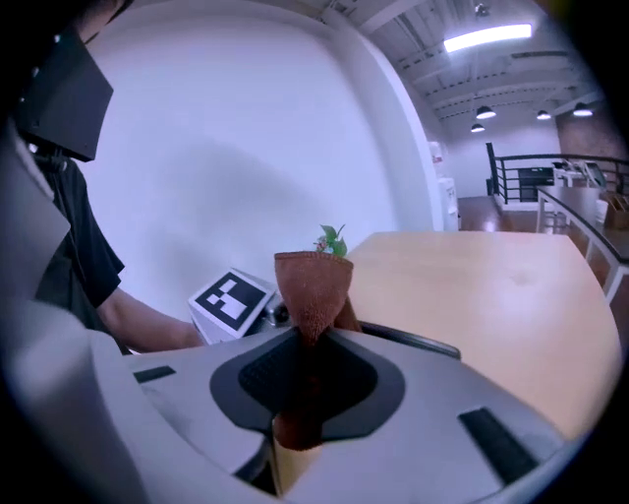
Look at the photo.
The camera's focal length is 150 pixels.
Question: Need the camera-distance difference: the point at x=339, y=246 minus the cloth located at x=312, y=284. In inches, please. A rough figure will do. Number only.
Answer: 18

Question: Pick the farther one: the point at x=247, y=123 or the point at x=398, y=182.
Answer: point at x=398, y=182

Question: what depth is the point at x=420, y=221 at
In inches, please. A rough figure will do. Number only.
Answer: 42

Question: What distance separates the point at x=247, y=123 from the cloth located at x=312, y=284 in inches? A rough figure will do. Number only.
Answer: 28

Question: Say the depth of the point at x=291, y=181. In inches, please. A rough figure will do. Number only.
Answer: 23

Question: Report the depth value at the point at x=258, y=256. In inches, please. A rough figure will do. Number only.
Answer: 21

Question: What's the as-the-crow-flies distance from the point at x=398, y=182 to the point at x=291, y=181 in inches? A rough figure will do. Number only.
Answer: 38

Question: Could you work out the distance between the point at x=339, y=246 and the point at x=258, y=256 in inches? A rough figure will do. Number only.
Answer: 12

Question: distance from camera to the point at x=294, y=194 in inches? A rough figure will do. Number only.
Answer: 24

